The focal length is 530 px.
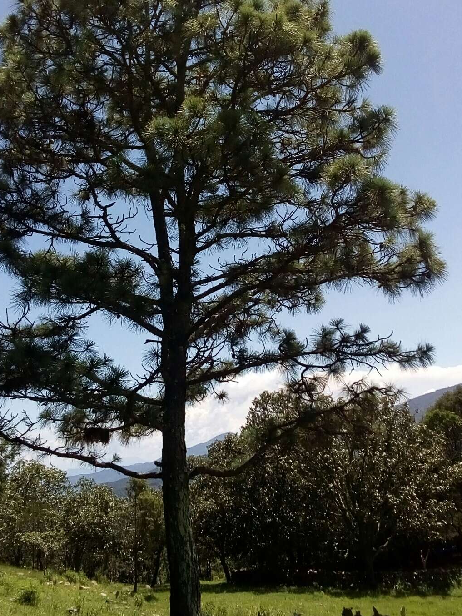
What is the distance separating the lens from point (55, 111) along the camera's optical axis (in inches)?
281

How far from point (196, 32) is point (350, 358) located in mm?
4922

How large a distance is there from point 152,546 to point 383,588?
74.3 feet

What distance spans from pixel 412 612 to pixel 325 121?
55.7ft

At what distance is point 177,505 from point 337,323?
3.21 meters

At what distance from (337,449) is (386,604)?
6.58 meters

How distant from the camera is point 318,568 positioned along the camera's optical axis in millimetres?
30664

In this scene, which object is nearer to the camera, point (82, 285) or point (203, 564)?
point (82, 285)

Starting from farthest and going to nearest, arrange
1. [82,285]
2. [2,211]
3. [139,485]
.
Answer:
[139,485]
[2,211]
[82,285]

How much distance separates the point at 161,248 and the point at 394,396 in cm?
399

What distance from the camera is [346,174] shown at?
6366mm

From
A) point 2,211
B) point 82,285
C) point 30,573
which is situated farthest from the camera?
point 30,573

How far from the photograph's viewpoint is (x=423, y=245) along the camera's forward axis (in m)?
7.36

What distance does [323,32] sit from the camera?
27.3ft

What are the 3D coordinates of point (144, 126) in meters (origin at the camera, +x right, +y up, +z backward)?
(-1.25, 2.64, -7.54)

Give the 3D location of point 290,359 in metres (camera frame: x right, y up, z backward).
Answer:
(0.83, -0.70, -7.41)

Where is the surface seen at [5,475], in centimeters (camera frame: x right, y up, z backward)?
(-595, -439, -1414)

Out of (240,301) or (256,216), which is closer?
(256,216)

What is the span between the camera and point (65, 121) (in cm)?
731

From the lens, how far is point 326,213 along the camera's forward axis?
6.74m

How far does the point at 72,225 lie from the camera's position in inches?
297

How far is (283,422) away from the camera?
7.79 m

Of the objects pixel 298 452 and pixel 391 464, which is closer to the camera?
pixel 298 452
